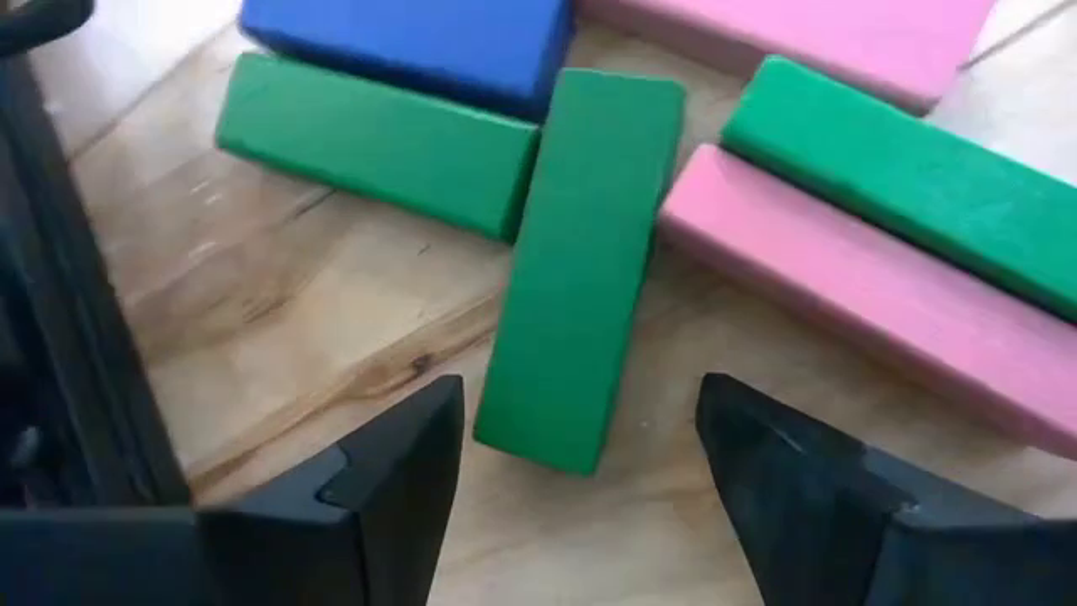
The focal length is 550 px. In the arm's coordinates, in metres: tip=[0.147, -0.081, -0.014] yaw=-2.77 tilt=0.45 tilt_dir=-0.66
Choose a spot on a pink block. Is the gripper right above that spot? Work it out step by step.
Pink block: at (842, 303)
Spot straight below the gripper: (592, 402)
Gap right in the picture ≈ 0.041 m
Gap up in the picture ≈ 0.018 m
Picture right, in the arm's axes = (cos(yaw), sin(yaw)) = (cos(-2.77), sin(-2.77)) = (-0.932, -0.363)
Picture up, in the arm's axes = (-sin(yaw), cos(yaw)) = (0.363, -0.932)
Move = gap right × picture right + gap up × picture up = 0.041 × (-0.932, -0.363) + 0.018 × (0.363, -0.932) = (-0.032, -0.032) m
Goal = tip + move = (0.147, -0.081) + (-0.032, -0.032) = (0.115, -0.113) m
Length of the move = √((-0.032)² + (-0.032)²) = 0.045 m
Lined up (within 0.02 m)? 0.045 ≥ 0.02, so no
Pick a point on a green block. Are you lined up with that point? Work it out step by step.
Green block: at (579, 268)
Spot straight below the gripper: (592, 402)
Gap right in the picture ≈ 0.000 m
Gap up in the picture ≈ 0.026 m
Picture right, in the arm's axes = (cos(yaw), sin(yaw)) = (cos(-2.77), sin(-2.77)) = (-0.932, -0.363)
Picture up, in the arm's axes = (-sin(yaw), cos(yaw)) = (0.363, -0.932)
Move = gap right × picture right + gap up × picture up = 0.000 × (-0.932, -0.363) + 0.026 × (0.363, -0.932) = (0.009, -0.024) m
Goal = tip + move = (0.147, -0.081) + (0.009, -0.024) = (0.156, -0.105) m
Length of the move = √(0.009² + (-0.024)²) = 0.026 m
Lined up (within 0.02 m)? 0.026 ≥ 0.02, so no
